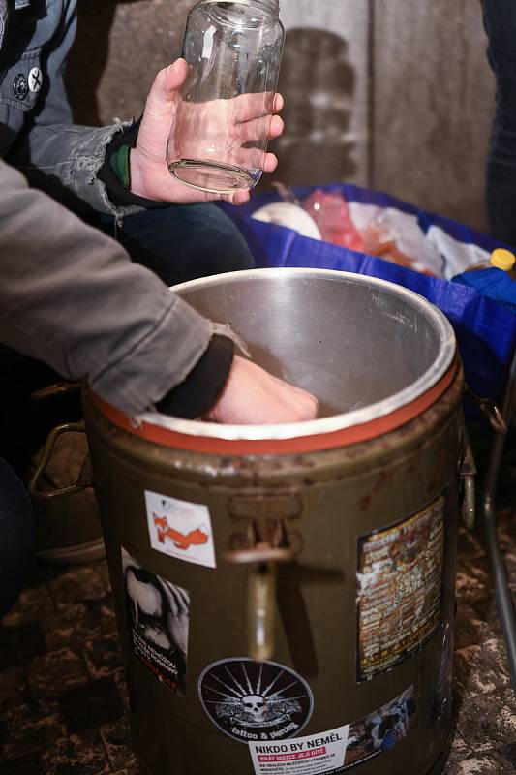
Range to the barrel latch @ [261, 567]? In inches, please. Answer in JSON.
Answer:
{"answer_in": 41.7}
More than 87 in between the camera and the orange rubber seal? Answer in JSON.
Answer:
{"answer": false}
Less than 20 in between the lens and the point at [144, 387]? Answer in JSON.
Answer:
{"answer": false}
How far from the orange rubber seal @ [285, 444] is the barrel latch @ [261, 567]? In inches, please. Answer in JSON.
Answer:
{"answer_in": 4.3}
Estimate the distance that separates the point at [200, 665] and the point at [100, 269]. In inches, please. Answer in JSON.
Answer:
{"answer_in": 15.4}
